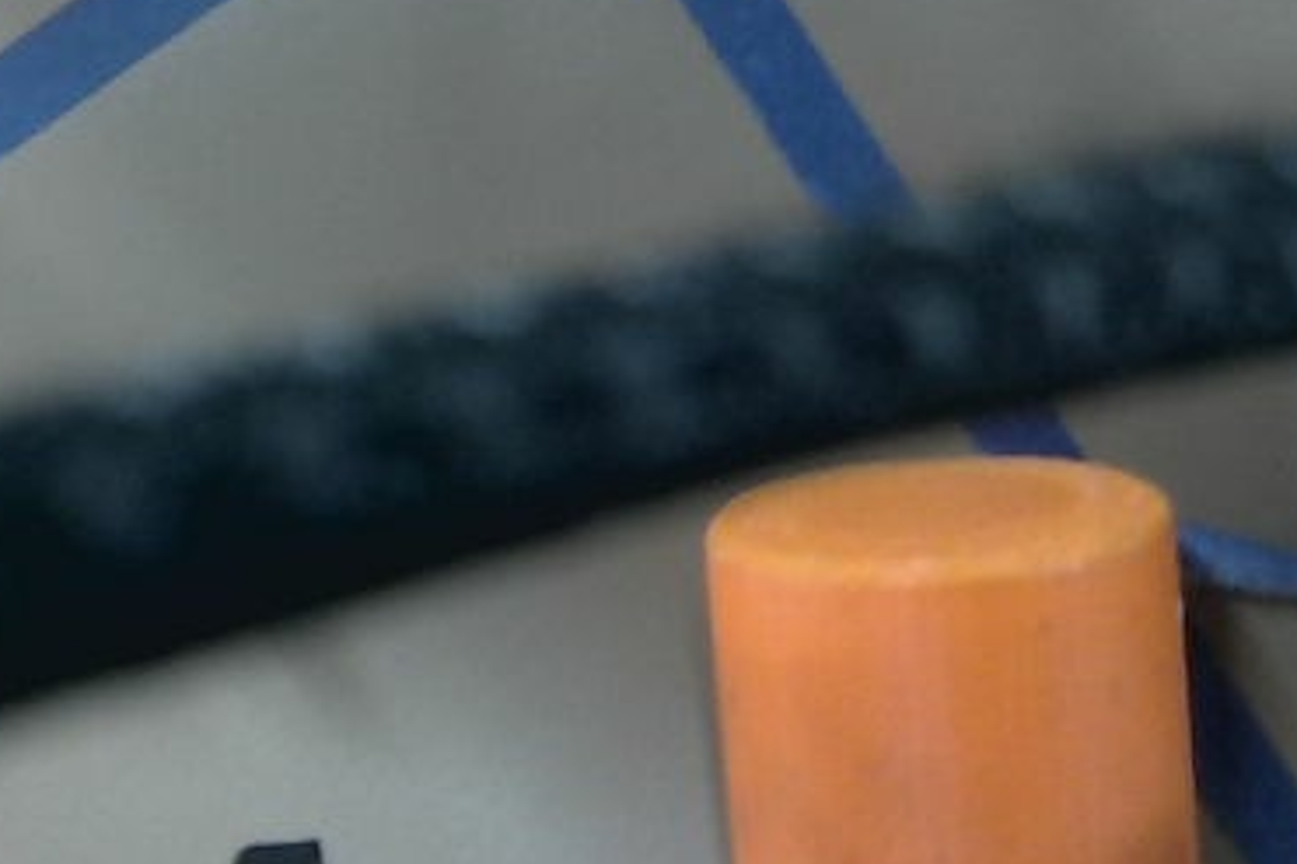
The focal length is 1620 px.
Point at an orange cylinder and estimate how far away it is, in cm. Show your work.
Location: (949, 676)
Edges: (731, 816), (1191, 782)
Size in pixels = √((1191 - 731)² + (816 - 782)²) = 461 px
Actual size ≈ 4.4 cm
Distance = focal length × actual size / size in pixels = 1620 × 4.4 / 461 = 15.5 cm
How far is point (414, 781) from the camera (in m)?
0.190
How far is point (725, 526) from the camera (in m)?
0.161
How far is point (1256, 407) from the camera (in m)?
0.181
